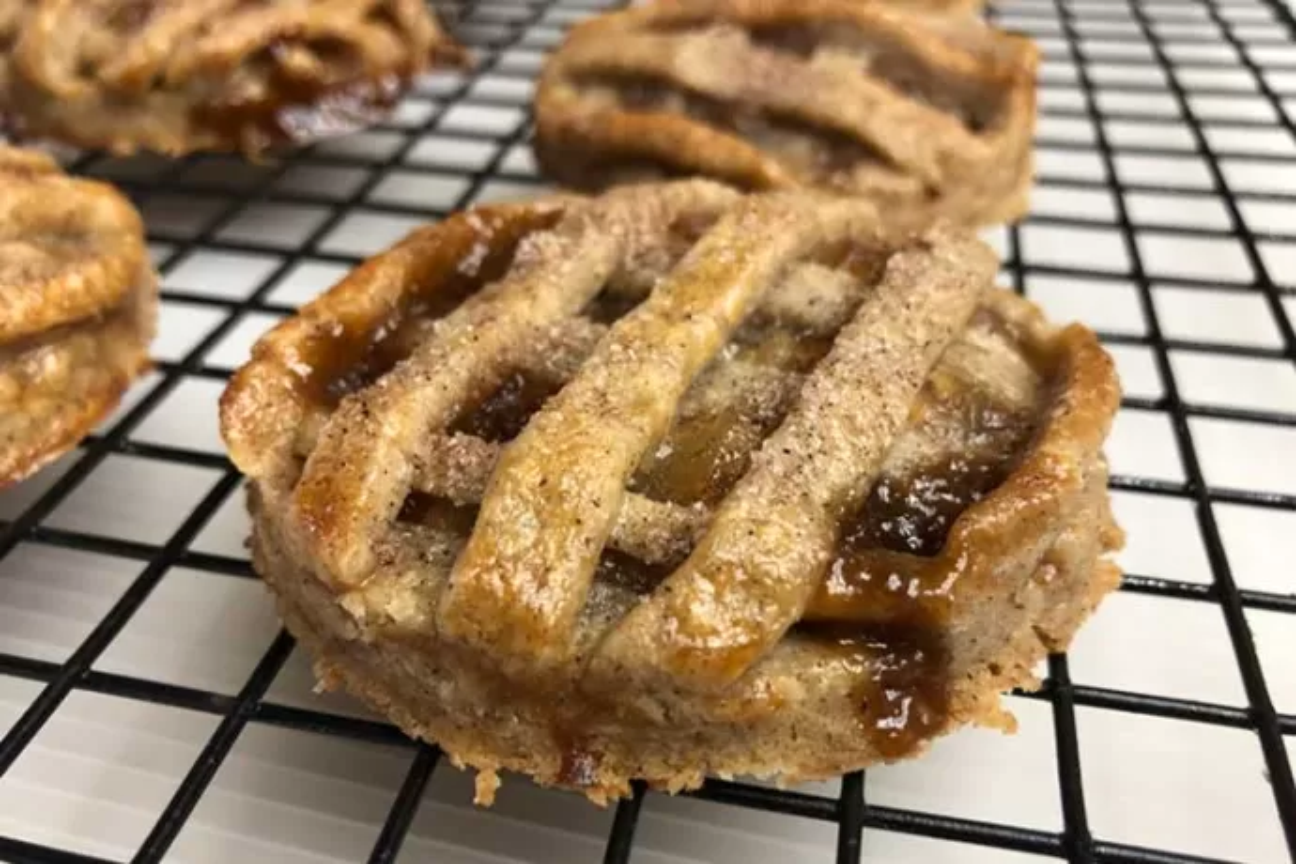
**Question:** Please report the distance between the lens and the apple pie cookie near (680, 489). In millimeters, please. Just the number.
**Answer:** 177

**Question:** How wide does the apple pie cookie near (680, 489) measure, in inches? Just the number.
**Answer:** 2.8

